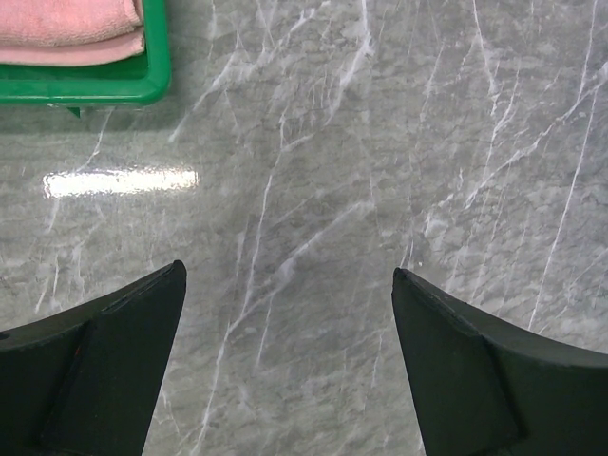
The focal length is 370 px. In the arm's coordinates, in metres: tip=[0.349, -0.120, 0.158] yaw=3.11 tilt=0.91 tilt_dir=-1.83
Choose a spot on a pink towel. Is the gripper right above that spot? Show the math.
Pink towel: pixel (30, 23)
Spot straight below the gripper: (244, 252)
Offset right in the picture: about -0.132 m
Offset up in the picture: about 0.138 m
Picture right, in the arm's axes = (cos(yaw), sin(yaw)) = (cos(3.11), sin(3.11)) = (-1.000, 0.032)
Picture up, in the arm's axes = (-sin(yaw), cos(yaw)) = (-0.032, -1.000)
Move = offset right * picture right + offset up * picture up = -0.132 * (-1.000, 0.032) + 0.138 * (-0.032, -1.000) = (0.128, -0.142) m
Target = tip + move = (0.349, -0.120) + (0.128, -0.142) = (0.477, -0.262) m
Length of the move = sqrt(0.128^2 + (-0.142)^2) = 0.191 m
Lined up (within 0.02 m)? 0.191 >= 0.02, so no
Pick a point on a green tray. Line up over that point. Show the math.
Green tray: pixel (146, 80)
Spot straight below the gripper: (244, 252)
Offset right in the picture: about -0.064 m
Offset up in the picture: about 0.100 m
Picture right, in the arm's axes = (cos(yaw), sin(yaw)) = (cos(3.11), sin(3.11)) = (-1.000, 0.032)
Picture up, in the arm's axes = (-sin(yaw), cos(yaw)) = (-0.032, -1.000)
Move = offset right * picture right + offset up * picture up = -0.064 * (-1.000, 0.032) + 0.100 * (-0.032, -1.000) = (0.061, -0.102) m
Target = tip + move = (0.349, -0.120) + (0.061, -0.102) = (0.410, -0.222) m
Length of the move = sqrt(0.061^2 + (-0.102)^2) = 0.119 m
Lined up to begin with (within 0.02 m)? 0.119 >= 0.02, so no
